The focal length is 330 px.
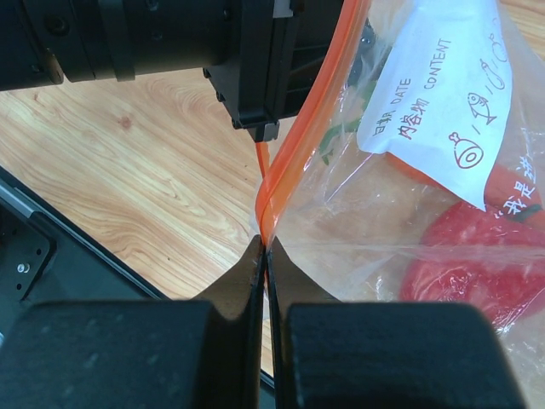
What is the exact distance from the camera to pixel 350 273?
0.260 meters

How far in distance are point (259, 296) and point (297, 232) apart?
7.50 inches

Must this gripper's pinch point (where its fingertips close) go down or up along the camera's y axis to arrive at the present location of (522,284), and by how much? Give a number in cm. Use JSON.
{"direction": "down", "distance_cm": 3.6}

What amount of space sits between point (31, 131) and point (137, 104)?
140 mm

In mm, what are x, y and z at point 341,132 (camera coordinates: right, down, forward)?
(59, -58, 270)

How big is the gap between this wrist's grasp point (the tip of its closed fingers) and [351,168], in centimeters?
14.7

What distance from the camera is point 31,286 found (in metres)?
0.329

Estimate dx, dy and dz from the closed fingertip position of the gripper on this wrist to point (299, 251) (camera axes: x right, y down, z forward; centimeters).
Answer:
(2.6, 2.0, 12.3)

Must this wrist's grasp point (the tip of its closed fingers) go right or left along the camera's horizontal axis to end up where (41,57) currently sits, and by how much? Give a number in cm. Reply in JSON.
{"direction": "left", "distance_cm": 6.5}

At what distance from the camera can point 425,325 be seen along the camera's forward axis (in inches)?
1.23

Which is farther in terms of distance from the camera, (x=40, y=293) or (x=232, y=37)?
(x=40, y=293)

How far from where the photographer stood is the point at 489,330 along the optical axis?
31 millimetres

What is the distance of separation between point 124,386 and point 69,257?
356 millimetres

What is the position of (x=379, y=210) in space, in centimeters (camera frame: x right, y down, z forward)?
(8.8, 0.6, 26.2)

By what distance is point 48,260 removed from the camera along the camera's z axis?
0.333 metres

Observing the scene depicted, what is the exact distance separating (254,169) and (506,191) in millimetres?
192

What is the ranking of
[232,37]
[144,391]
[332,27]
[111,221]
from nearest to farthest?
[144,391], [232,37], [332,27], [111,221]

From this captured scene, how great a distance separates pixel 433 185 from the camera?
0.808 feet

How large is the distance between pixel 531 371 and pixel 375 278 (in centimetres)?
12.0

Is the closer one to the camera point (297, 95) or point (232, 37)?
point (232, 37)

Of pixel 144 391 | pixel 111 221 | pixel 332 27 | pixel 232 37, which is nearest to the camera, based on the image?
pixel 144 391

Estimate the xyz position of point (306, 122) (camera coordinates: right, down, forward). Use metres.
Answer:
(0.014, -0.029, 0.117)

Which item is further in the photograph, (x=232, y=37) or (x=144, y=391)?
(x=232, y=37)

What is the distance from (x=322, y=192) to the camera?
272mm

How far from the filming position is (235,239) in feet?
0.946

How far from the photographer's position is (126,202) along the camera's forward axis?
0.323 meters

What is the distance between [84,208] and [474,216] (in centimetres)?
35.0
